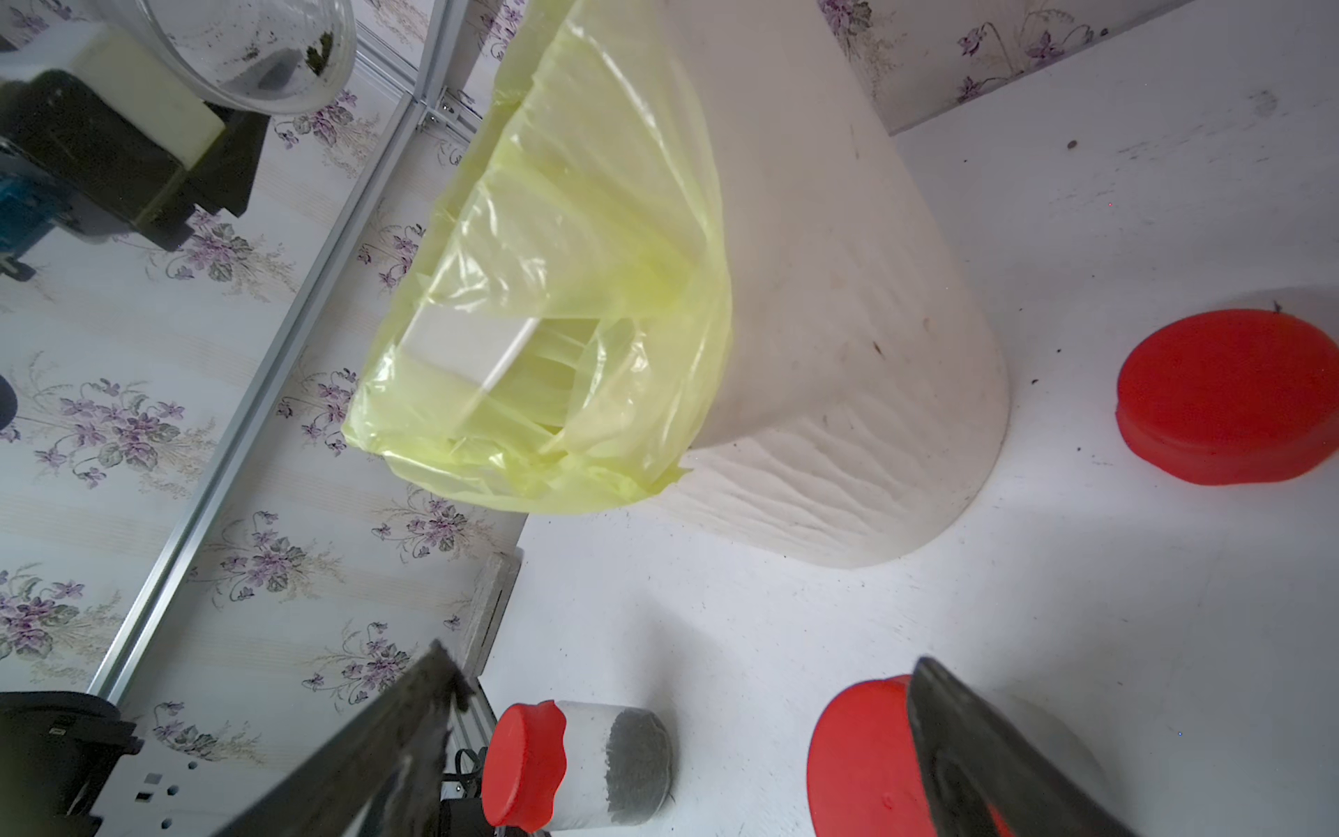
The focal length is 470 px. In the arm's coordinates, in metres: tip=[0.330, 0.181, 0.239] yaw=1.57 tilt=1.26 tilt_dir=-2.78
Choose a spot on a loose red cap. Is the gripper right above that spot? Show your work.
Loose red cap: pixel (1231, 395)
Where the gripper would land: (1041, 746)
Offset right in the picture ~ 0.122 m
Offset up in the picture ~ 0.110 m
Picture right, in the arm's axes = (cos(yaw), sin(yaw)) = (cos(1.57), sin(1.57)) = (0.001, 1.000)
Picture up, in the arm's axes = (-sin(yaw), cos(yaw)) = (-1.000, 0.001)
Move = offset right * picture right + offset up * picture up = 0.122 * (0.001, 1.000) + 0.110 * (-1.000, 0.001) = (-0.110, 0.122) m
Goal = tip + move = (0.330, 0.181) + (-0.110, 0.122) = (0.220, 0.303) m
Distance to move = sqrt((-0.110)**2 + 0.122**2) = 0.164 m
Lined up (within 0.02 m)? 0.164 >= 0.02, so no
